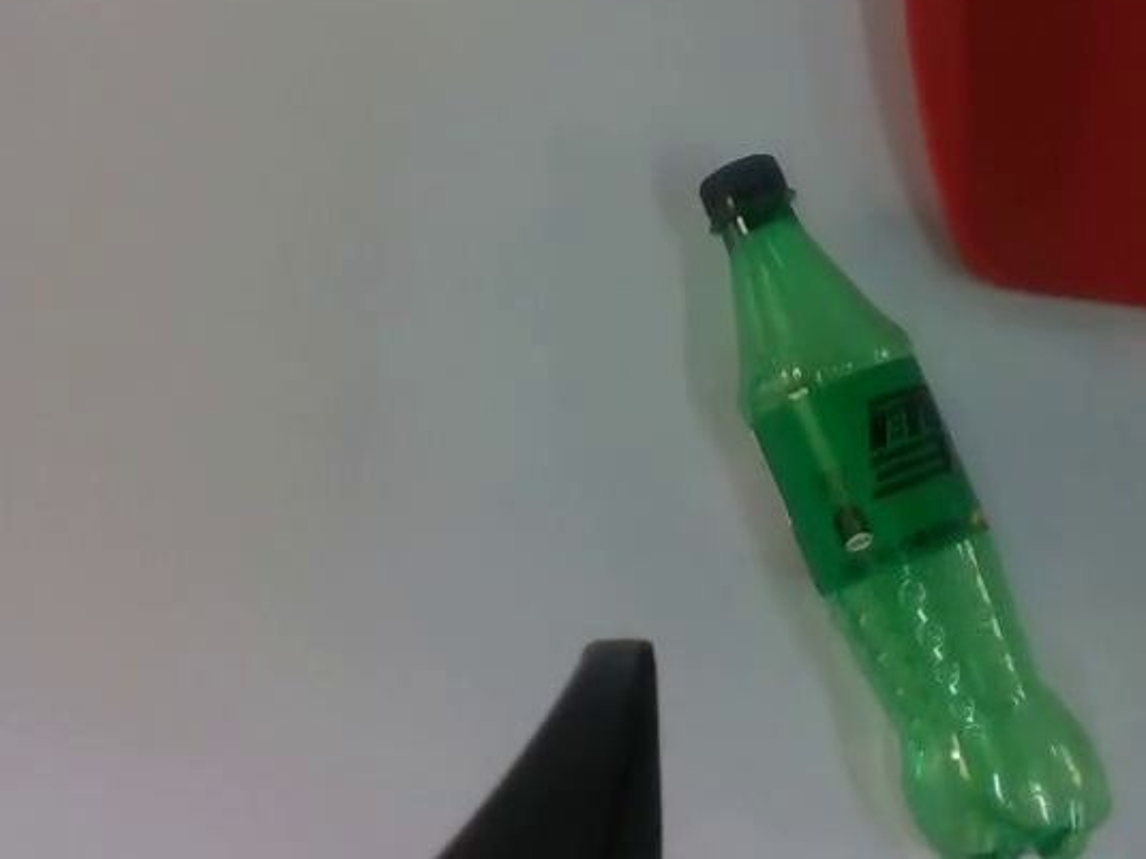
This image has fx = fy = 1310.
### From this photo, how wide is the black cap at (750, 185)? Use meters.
0.018

